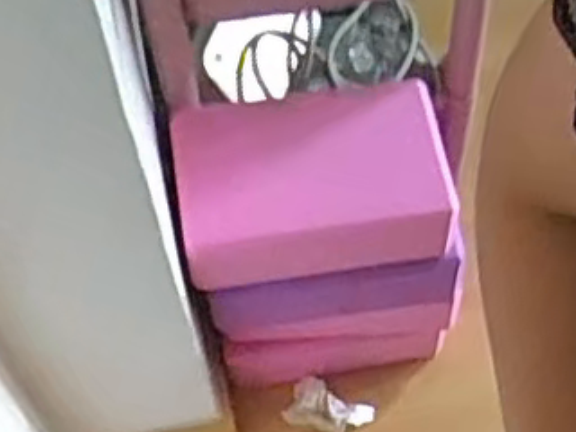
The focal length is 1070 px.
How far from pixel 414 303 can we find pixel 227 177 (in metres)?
0.22

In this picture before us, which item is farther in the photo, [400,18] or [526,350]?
[400,18]

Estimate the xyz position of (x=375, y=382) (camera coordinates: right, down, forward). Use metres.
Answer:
(0.089, 0.171, 1.090)

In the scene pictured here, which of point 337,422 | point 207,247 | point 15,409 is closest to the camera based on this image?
point 15,409

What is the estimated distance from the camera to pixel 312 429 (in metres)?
1.07

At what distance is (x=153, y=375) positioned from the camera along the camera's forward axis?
97.7 centimetres

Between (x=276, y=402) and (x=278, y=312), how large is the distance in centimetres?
14.6

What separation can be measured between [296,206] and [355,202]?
5.0 cm

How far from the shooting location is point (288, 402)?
1074 millimetres

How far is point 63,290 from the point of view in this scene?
0.85m

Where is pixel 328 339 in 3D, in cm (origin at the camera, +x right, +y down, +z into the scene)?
(3.9, 12.0, 103.4)

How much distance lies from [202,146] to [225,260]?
0.10m

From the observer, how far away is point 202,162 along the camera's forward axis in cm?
90.5

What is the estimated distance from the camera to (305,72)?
1.09 metres

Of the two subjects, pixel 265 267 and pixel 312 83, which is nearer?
pixel 265 267

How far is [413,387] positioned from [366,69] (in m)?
0.33

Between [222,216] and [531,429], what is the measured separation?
435mm

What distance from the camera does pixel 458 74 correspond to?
3.219ft

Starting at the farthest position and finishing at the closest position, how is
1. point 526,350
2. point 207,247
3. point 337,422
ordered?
point 337,422 > point 207,247 > point 526,350

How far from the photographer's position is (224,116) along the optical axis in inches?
36.97

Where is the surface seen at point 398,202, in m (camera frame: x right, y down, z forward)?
(0.092, -0.011, 0.881)

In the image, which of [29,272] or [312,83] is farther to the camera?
[312,83]

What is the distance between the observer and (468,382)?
1.08 metres
